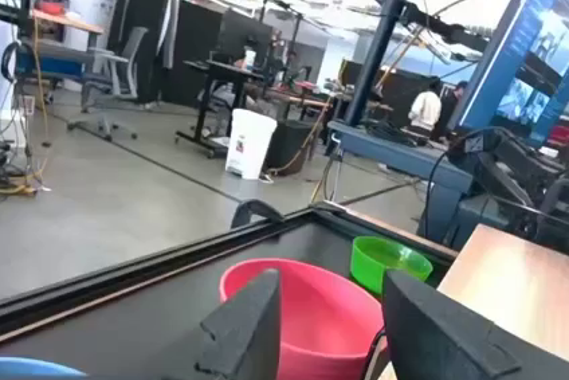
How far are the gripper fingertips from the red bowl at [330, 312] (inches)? 12.9 in.
